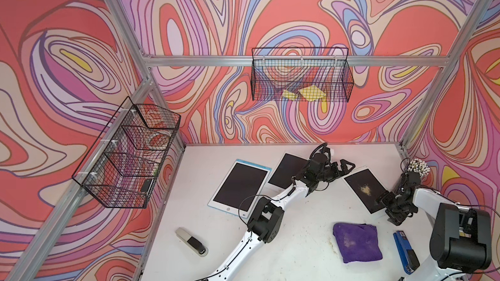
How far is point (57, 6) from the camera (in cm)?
57.5
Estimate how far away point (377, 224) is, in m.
0.939
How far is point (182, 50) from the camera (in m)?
0.893
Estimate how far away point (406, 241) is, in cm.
86.2
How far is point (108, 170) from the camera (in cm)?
70.6
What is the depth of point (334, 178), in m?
0.989
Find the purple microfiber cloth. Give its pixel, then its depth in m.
(357, 242), 0.849 m
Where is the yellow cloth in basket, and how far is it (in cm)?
(311, 93), 92.6 cm
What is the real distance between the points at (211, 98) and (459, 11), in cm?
99.6
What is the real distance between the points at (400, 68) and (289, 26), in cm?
49.1
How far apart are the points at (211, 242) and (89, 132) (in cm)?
53.6
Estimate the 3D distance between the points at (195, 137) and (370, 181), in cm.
90.5
